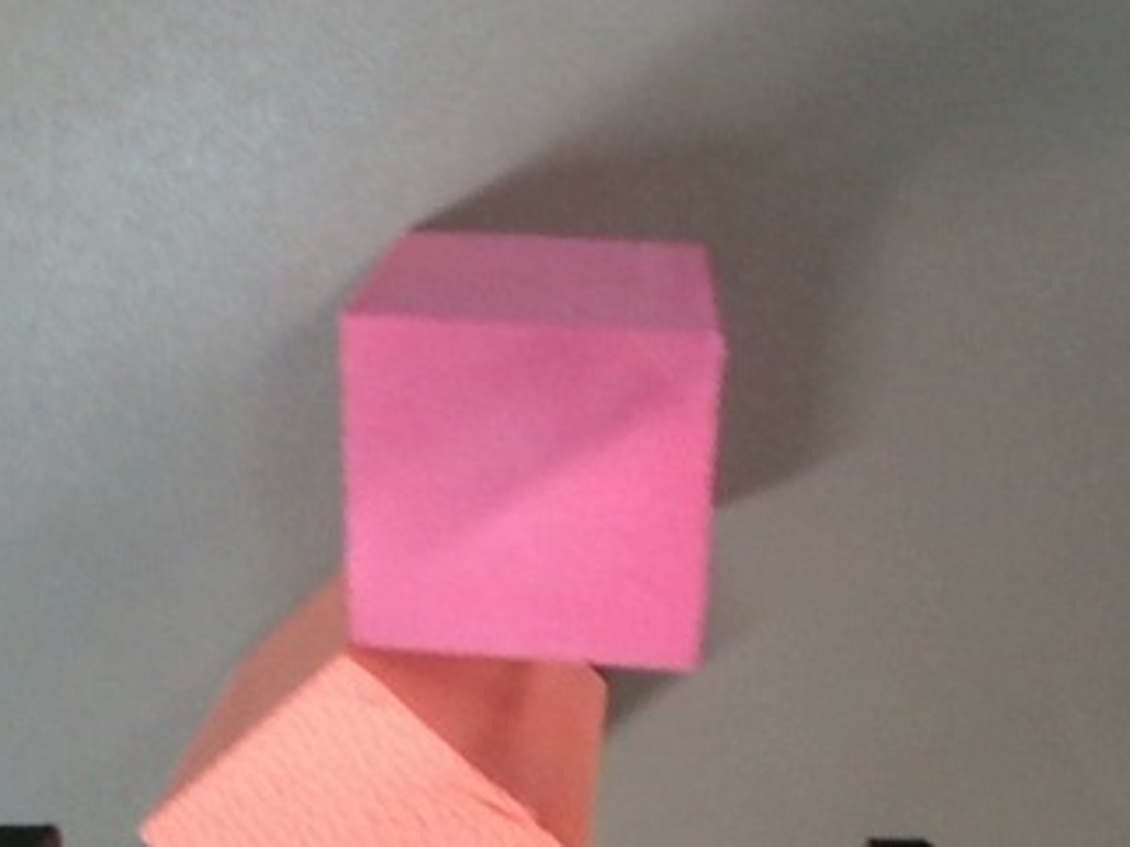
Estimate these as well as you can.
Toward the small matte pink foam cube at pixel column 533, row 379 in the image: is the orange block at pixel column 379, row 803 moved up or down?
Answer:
up
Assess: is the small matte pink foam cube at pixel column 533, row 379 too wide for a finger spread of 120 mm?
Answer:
no
